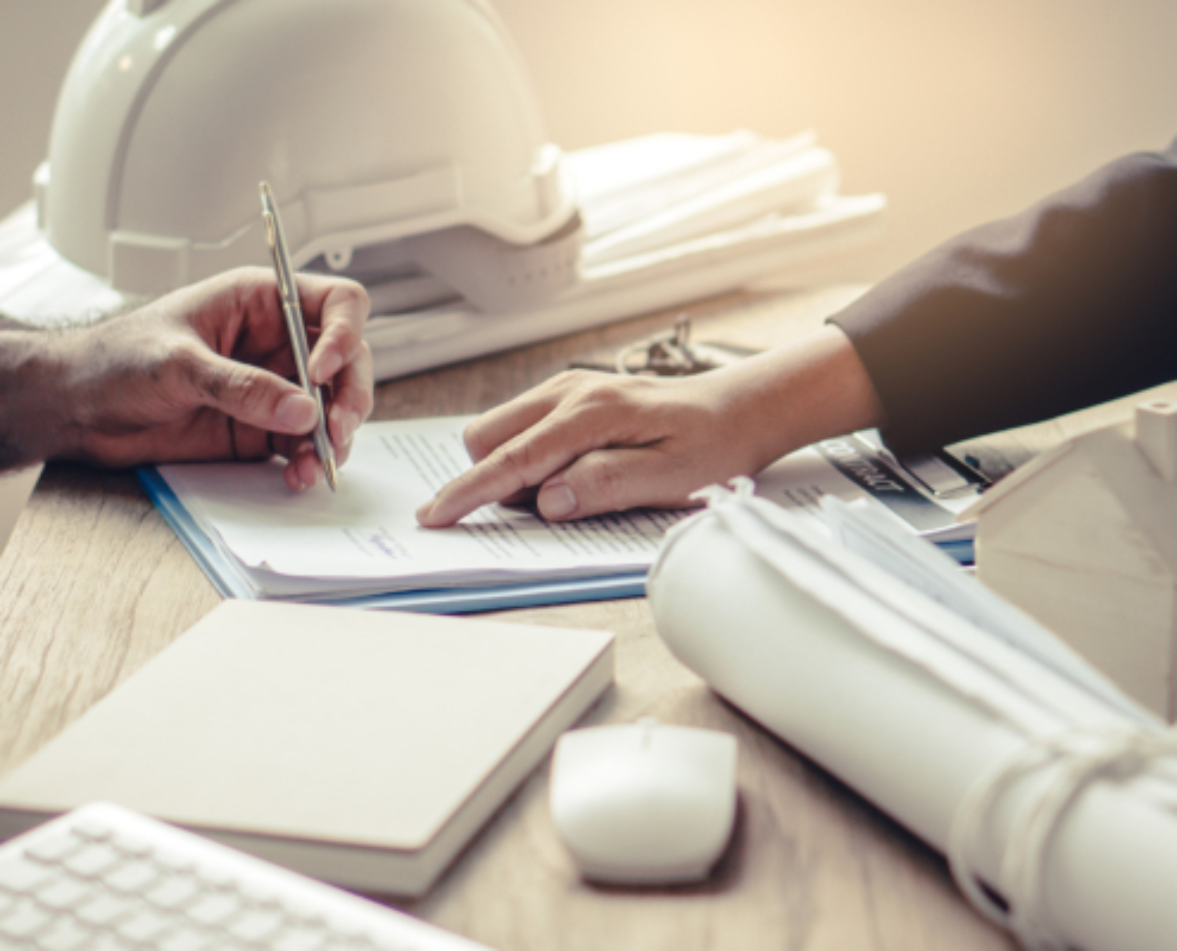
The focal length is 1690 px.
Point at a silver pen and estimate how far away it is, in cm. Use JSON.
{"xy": [296, 329], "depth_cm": 76.2}
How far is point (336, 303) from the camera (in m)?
0.838
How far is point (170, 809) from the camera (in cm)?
53.1
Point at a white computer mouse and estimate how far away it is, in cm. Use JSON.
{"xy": [645, 800], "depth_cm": 51.0}
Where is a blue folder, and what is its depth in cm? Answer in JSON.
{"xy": [424, 595], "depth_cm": 66.8}
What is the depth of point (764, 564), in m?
0.558
